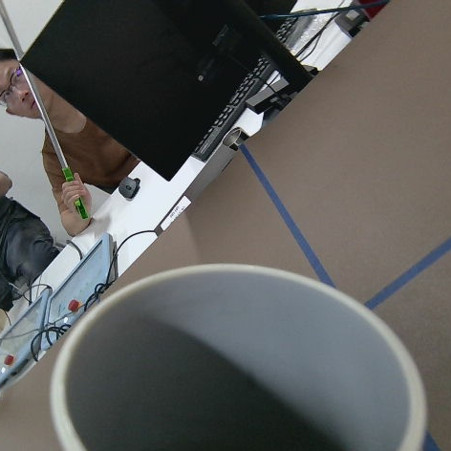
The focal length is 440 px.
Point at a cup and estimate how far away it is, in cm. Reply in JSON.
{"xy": [209, 360], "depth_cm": 18.2}
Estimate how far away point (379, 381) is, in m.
0.134
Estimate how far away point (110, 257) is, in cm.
114.3
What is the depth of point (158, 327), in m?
0.168
